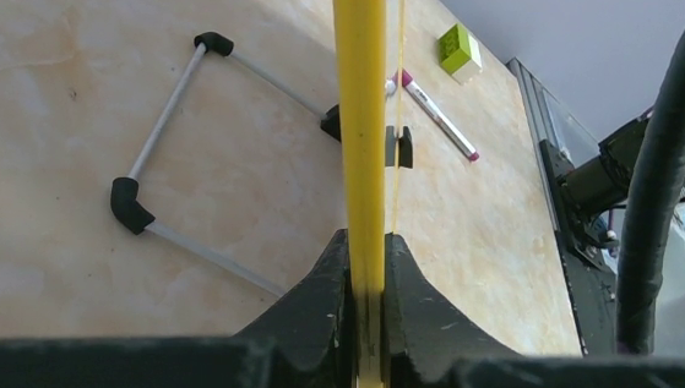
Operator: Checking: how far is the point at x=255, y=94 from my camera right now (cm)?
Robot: 34.0
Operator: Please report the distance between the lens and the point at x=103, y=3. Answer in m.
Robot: 0.292
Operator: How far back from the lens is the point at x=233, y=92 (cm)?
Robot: 32.7
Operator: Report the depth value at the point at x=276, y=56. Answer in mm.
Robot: 380
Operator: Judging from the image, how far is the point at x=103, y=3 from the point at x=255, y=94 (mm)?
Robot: 99
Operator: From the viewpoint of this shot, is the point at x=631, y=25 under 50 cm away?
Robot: no
